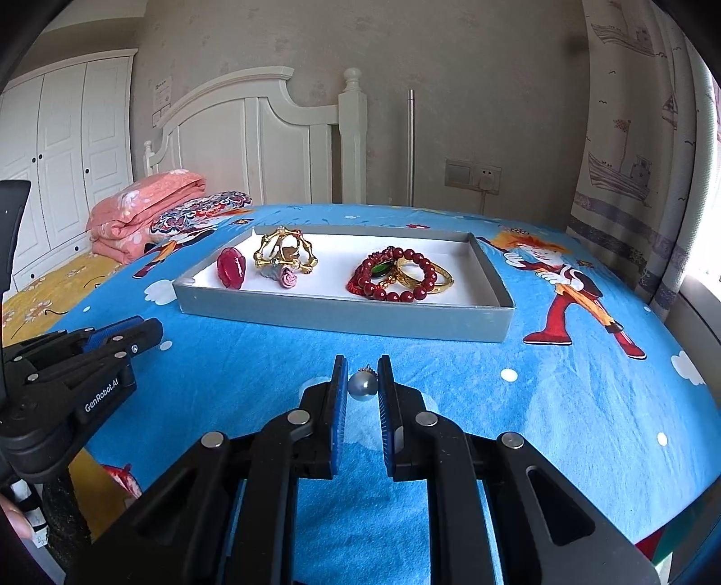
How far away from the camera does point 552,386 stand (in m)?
0.154

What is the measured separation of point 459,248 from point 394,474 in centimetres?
31.0

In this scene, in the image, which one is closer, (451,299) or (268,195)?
(451,299)

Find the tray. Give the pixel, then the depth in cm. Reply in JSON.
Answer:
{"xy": [343, 317], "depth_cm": 20.3}

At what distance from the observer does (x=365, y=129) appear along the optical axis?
0.800m

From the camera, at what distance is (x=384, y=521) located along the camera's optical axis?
0.308 ft

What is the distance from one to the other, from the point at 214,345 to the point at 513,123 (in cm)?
91.1

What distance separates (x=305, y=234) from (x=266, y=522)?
1.132 feet

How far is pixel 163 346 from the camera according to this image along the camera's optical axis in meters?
0.192

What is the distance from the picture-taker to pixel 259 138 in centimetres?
92.3

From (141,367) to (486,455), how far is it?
240mm

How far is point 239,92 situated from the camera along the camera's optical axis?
2.751ft

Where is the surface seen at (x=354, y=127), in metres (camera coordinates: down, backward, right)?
(-0.540, -0.765, -0.025)

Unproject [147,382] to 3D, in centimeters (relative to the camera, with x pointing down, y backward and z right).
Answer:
(6.4, -15.7, -16.3)

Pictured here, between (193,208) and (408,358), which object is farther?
(193,208)

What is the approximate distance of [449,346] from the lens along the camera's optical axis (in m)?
0.198

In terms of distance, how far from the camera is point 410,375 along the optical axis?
0.573ft

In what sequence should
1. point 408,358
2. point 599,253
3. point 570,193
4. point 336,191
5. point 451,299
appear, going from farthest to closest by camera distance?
point 336,191 > point 570,193 > point 599,253 > point 451,299 > point 408,358
